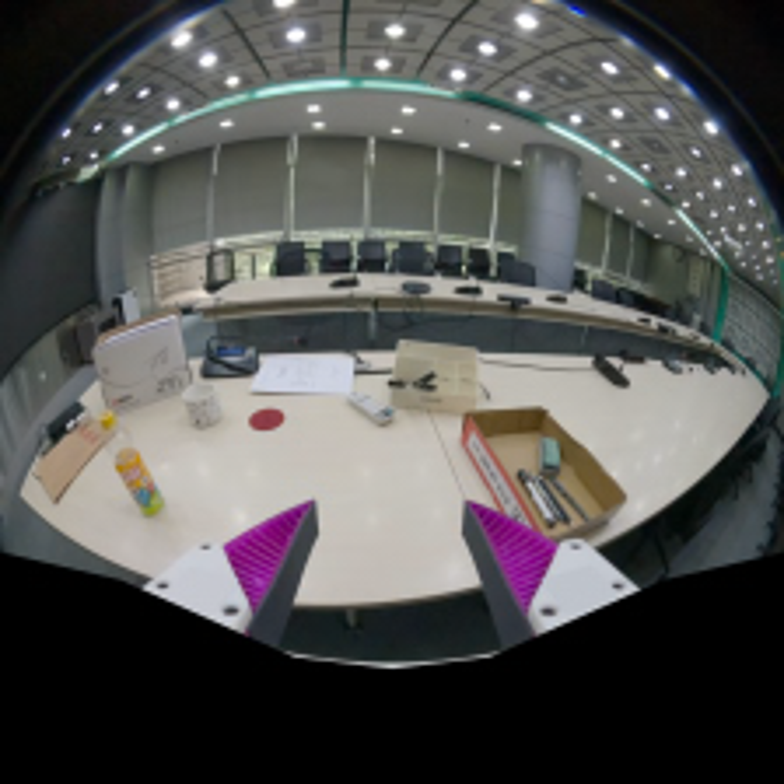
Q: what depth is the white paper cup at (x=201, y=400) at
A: 24.1 inches.
